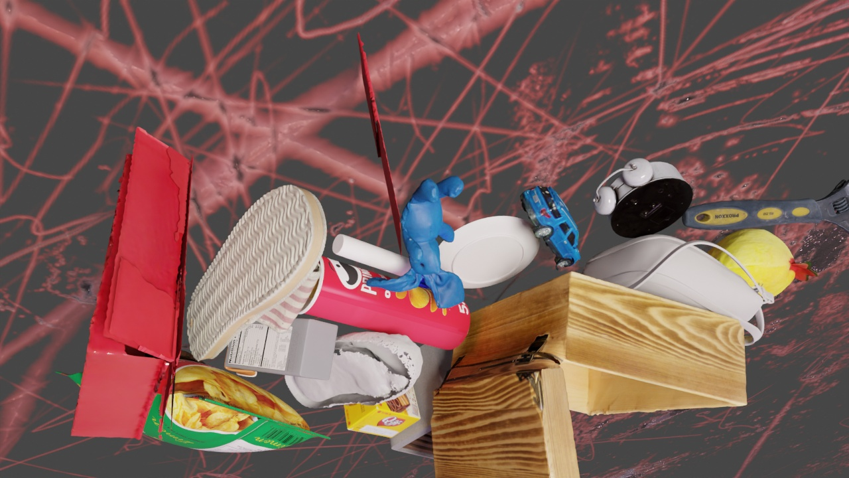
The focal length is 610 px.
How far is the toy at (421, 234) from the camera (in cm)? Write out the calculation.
Edges: (444, 179), (444, 308)
True span: about 13.6 cm
Span in the image = 308 - 179 = 129 px
Depth = focal length * true span / span in the image = 610 * 13.6 / 129 = 64.3 cm
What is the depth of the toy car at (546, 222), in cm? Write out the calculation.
Edges: (534, 187), (573, 265)
True span: about 9.8 cm
Span in the image = sqrt((573 - 534)^2 + (265 - 187)^2) = 87 px
Depth = focal length * true span / span in the image = 610 * 9.8 / 87 = 68.7 cm
